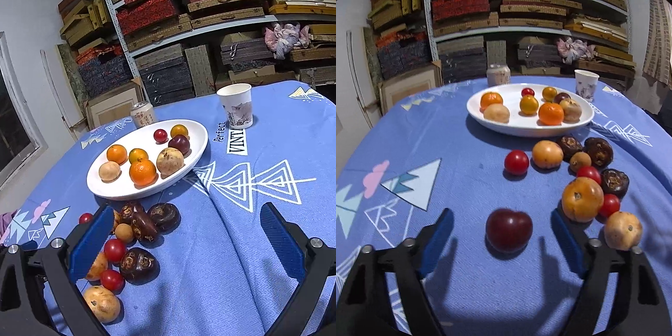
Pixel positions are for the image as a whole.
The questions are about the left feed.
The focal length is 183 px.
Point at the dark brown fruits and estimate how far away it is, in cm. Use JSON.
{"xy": [157, 221], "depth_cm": 21.0}
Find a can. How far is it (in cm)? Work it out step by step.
Pixel: (143, 114)
Edge pixels: (131, 117), (153, 110)
Span in the image = √((153 - 131)² + (117 - 110)²) = 23 px
True span ≈ 6.0 cm
Depth = focal length · true span / span in the image = 183 · 6.0 / 23 = 47.7 cm
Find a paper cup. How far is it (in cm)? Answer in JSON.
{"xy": [235, 105], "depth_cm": 34.6}
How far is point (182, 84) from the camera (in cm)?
136.6
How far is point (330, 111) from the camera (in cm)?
31.5
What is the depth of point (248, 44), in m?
1.084
